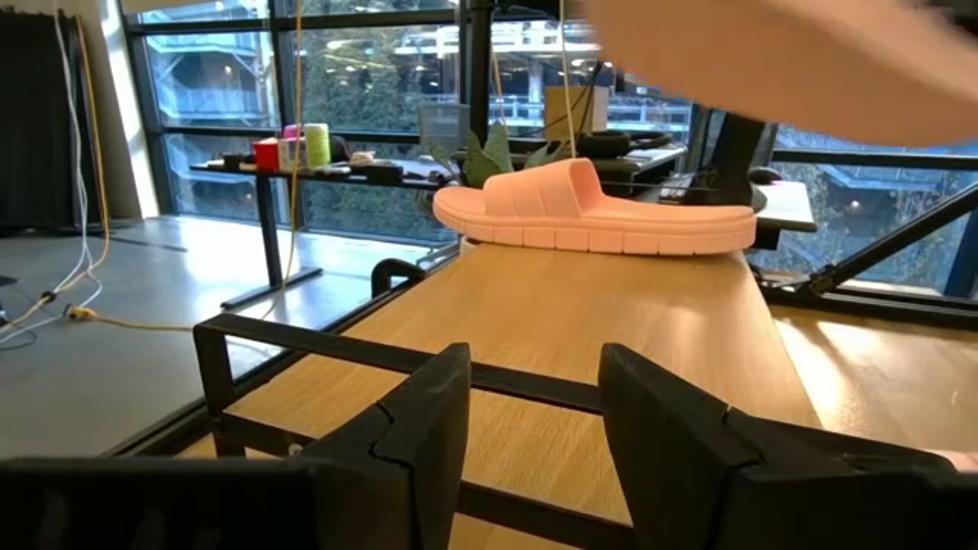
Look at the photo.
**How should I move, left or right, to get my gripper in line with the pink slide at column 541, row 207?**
Right

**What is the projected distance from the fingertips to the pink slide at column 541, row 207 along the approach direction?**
10.9 in

